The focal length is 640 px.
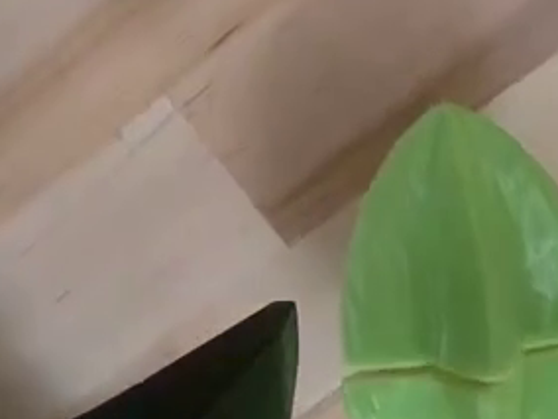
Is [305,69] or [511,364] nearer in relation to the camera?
[511,364]

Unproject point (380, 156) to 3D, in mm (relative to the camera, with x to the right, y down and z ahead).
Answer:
(23, -12, 142)

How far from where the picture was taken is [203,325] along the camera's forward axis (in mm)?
159

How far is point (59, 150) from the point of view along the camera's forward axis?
0.16 metres

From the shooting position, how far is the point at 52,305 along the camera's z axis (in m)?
0.17

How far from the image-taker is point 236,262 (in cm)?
15.5

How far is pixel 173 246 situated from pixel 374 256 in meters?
0.06

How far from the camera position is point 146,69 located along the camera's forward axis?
5.89 inches

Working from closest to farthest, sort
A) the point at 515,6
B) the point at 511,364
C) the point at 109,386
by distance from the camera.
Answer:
the point at 511,364, the point at 515,6, the point at 109,386

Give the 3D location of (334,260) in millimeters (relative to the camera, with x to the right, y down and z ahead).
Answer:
(14, 12, 150)

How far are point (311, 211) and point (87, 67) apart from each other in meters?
0.06

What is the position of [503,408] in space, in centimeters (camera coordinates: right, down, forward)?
(3.9, 3.5, 10.6)

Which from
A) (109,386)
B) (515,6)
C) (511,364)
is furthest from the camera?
(109,386)

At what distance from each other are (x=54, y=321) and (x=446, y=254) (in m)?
0.10

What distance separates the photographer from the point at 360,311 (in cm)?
11.8

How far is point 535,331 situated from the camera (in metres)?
0.11

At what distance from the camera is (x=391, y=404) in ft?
0.38

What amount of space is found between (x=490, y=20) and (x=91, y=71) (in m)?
0.09

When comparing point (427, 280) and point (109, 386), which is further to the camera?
point (109, 386)

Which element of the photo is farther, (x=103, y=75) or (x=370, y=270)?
(x=103, y=75)

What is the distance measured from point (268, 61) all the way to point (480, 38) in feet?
0.15

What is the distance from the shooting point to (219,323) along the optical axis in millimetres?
158

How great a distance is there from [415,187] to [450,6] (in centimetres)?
4.7
